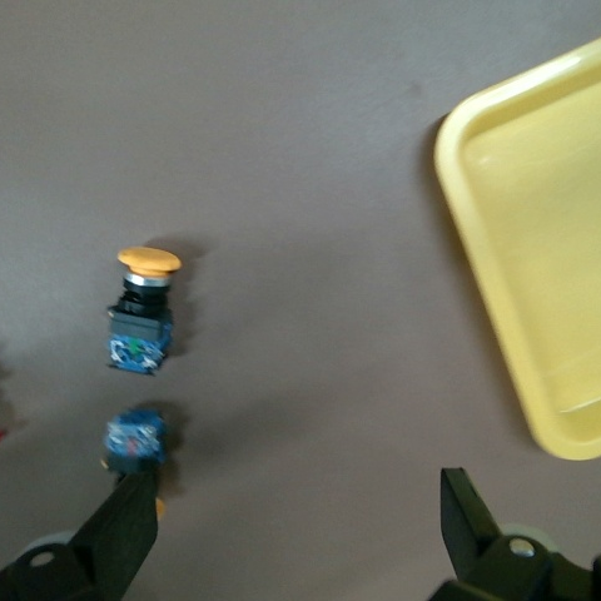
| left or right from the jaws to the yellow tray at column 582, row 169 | right |
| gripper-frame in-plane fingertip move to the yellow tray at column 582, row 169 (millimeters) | right by 184, then up by 130 |
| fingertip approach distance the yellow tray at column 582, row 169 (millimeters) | 178 |
